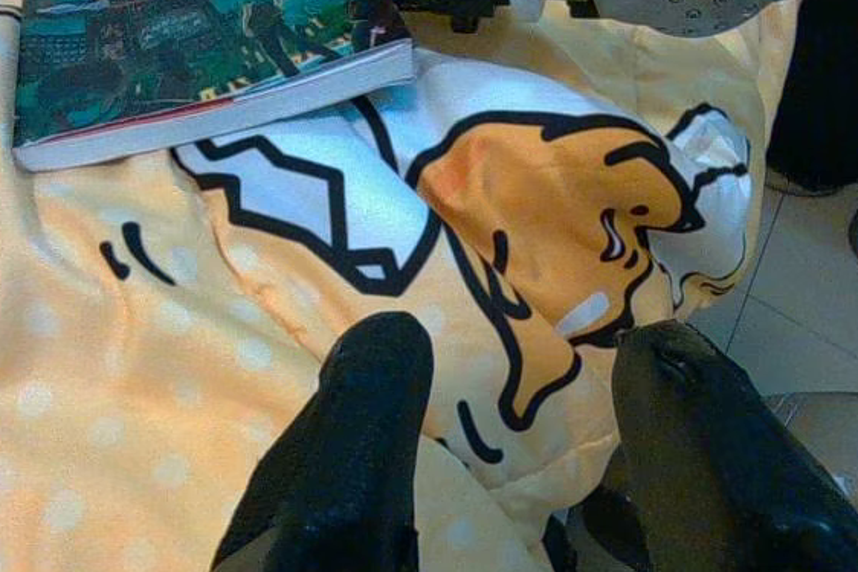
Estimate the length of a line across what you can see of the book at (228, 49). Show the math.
Physical span ≈ 14.3 cm
Endpoints: (20, 49), (411, 49)
Span in pixels = 411 - 20 = 391 px
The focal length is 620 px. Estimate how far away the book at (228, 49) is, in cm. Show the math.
Distance = focal length · physical span / span in pixels = 620 · 14.3 / 391 = 22.7 cm
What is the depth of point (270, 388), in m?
0.202
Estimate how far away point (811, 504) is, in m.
0.060
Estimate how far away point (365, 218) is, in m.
0.226
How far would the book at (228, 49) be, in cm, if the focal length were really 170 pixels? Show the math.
Distance = focal length · physical span / span in pixels = 170 · 14.3 / 391 = 6.2 cm
